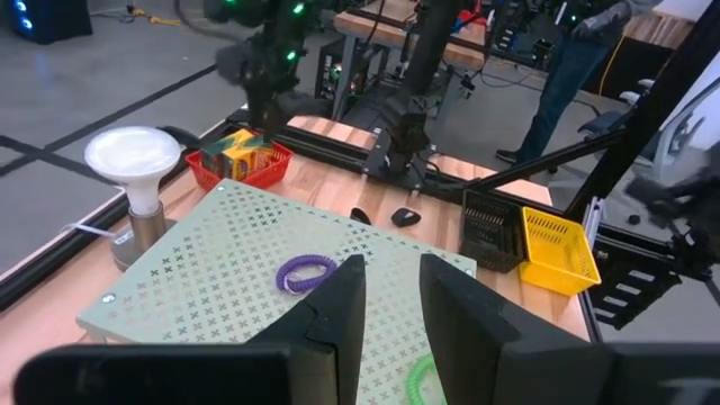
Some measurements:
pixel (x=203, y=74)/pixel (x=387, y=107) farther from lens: pixel (x=203, y=74)
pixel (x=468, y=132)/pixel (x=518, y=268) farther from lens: pixel (x=468, y=132)
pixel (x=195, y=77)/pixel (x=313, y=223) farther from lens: pixel (x=195, y=77)
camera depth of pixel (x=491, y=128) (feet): 10
